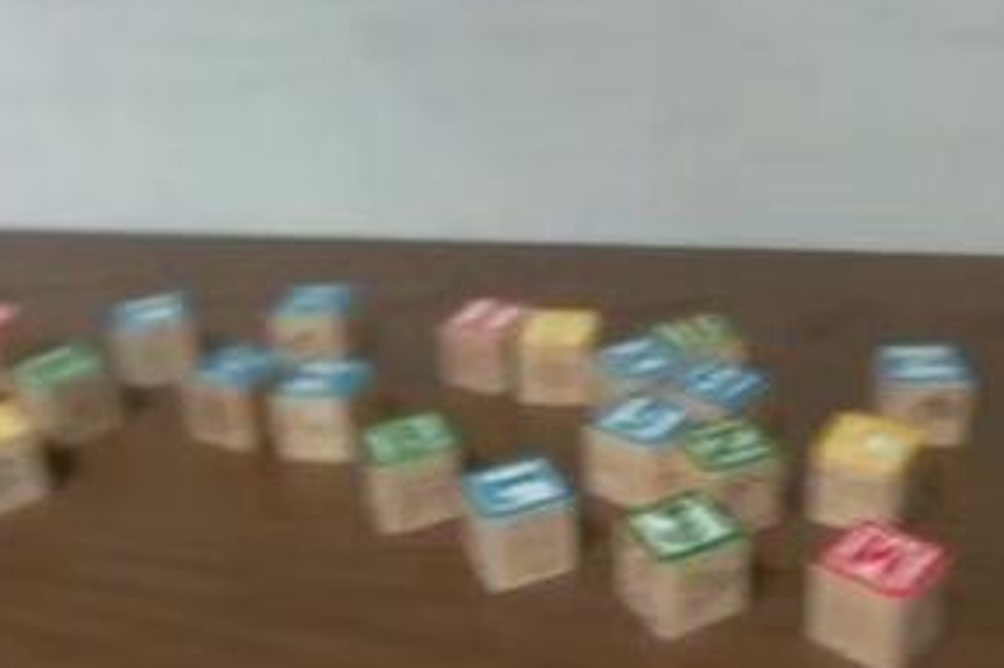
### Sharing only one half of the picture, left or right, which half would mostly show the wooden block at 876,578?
right

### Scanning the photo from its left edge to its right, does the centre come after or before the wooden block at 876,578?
before

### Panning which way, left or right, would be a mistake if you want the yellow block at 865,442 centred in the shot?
left

